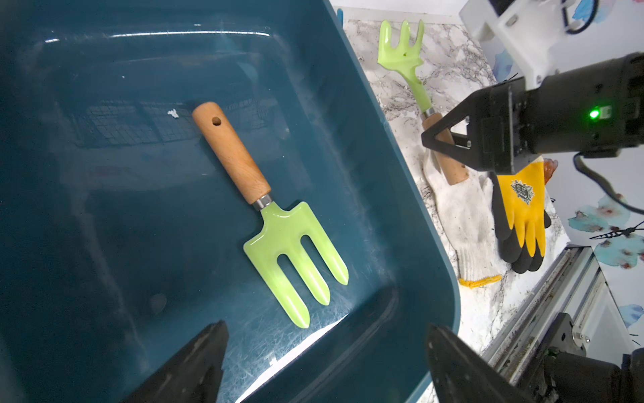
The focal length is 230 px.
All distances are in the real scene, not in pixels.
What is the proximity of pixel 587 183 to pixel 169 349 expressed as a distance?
71.4cm

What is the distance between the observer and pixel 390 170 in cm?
21.1

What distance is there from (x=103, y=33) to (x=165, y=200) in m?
0.134

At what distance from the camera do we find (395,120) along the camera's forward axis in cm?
31.5

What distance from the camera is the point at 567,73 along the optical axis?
151 millimetres

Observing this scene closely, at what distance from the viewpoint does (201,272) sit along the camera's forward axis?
0.583 ft

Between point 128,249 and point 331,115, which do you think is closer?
point 128,249

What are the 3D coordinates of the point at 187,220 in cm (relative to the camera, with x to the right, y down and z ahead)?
(-11.1, 1.1, 18.1)

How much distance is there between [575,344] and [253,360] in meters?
0.501

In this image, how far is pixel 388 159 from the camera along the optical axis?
0.210 m

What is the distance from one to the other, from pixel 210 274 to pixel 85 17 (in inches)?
7.99

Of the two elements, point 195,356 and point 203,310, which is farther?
point 203,310

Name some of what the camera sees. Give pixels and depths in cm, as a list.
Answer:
- white glove (463, 216): 33.1 cm
- dark teal storage box (139, 209): 16.9 cm
- flat green three-tined fork (285, 237): 20.7 cm

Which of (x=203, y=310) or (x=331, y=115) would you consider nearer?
(x=203, y=310)

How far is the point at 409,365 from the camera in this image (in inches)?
6.81

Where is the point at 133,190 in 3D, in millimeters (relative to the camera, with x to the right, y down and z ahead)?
(-145, -11, 170)

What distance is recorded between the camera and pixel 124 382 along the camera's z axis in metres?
0.147

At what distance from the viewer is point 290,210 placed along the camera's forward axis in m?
0.215
